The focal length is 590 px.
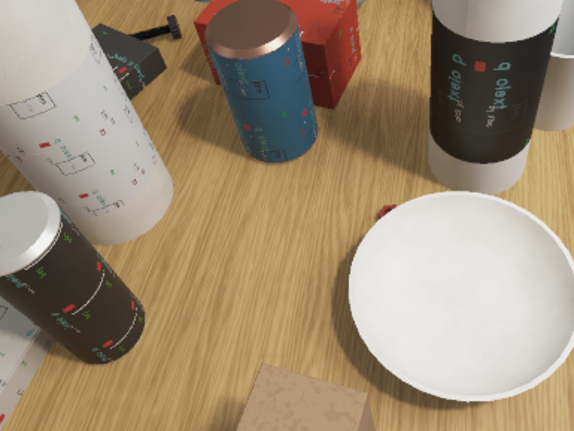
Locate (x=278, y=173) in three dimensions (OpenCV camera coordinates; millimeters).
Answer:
(-7, -35, 485)

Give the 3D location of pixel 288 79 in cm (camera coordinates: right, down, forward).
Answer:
(0.1, -9.8, 41.9)

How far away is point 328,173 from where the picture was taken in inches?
18.73

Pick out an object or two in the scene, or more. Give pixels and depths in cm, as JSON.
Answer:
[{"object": "can", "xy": [264, 78], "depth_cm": 40.9}, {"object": "bowl", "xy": [465, 296], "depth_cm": 39.2}]

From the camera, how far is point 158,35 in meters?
0.600

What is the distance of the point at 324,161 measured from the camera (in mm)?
484

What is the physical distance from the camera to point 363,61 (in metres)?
0.543

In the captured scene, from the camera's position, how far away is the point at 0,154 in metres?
0.554

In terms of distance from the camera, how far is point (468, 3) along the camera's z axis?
0.304m

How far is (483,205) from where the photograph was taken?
0.400 metres

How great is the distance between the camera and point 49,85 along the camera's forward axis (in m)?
0.348
